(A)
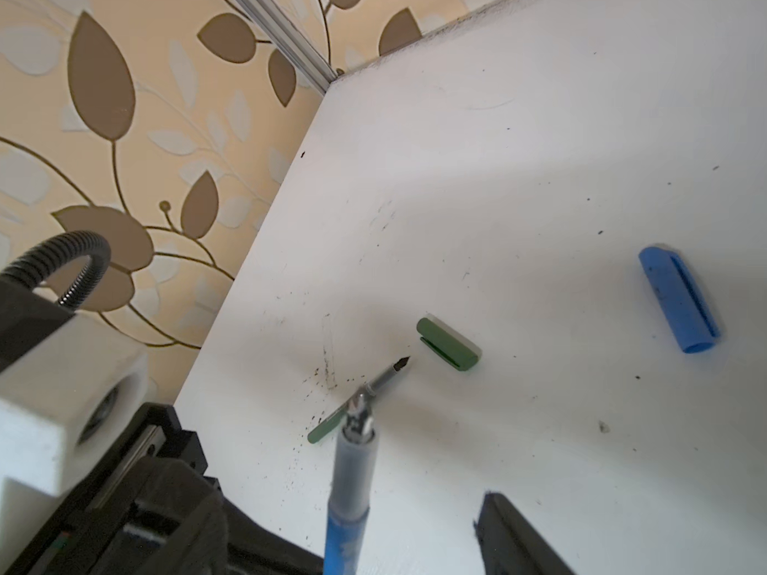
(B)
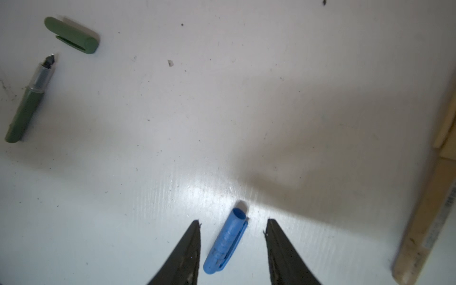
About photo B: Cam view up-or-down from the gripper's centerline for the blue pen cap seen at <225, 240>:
down
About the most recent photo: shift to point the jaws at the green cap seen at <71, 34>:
left by 149 mm, then up by 102 mm
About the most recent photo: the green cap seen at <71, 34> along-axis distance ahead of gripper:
114 mm
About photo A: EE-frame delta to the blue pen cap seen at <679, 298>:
right by 169 mm, then up by 4 mm, then forward by 108 mm
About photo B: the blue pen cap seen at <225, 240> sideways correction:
left by 5 mm
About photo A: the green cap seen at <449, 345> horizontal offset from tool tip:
right by 74 mm
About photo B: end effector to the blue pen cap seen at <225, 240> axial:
19 mm
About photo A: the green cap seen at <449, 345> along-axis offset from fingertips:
171 mm
